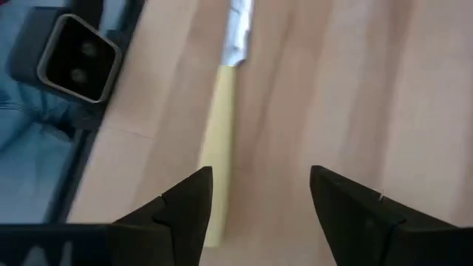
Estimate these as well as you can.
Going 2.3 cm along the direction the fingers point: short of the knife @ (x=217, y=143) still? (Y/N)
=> Y
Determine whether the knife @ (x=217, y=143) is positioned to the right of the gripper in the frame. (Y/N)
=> N
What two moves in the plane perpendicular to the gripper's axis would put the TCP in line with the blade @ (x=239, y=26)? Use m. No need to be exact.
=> left: 0.01 m and up: 0.07 m
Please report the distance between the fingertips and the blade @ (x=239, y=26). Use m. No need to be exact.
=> about 0.11 m
